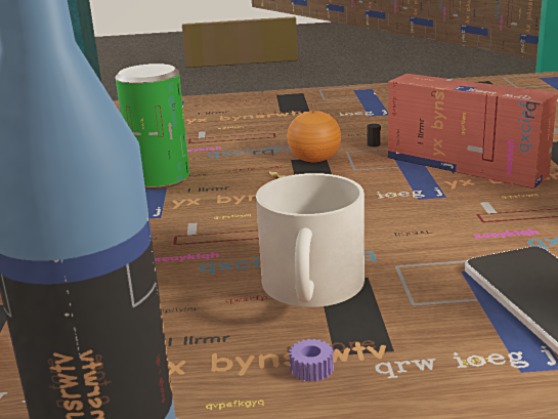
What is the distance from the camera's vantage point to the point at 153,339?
375 millimetres

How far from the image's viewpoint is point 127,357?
0.36 meters

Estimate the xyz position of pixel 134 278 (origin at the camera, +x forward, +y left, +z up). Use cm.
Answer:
(35.3, 6.8, -3.2)

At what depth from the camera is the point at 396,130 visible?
82.8 cm

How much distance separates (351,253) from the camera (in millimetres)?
561

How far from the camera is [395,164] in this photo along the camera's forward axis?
83.0 centimetres

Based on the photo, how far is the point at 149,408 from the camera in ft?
1.25

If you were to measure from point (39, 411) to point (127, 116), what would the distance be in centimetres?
44.5

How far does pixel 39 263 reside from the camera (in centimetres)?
33.0

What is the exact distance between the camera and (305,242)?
0.52 metres

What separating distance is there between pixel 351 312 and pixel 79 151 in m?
0.29

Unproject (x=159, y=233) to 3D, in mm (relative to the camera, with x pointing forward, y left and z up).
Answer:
(698, 112, -22)

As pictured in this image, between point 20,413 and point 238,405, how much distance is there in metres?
0.14

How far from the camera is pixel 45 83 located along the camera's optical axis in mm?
314

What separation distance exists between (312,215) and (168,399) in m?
0.19

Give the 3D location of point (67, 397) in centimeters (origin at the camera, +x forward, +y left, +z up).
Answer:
(36.0, 10.2, -9.1)
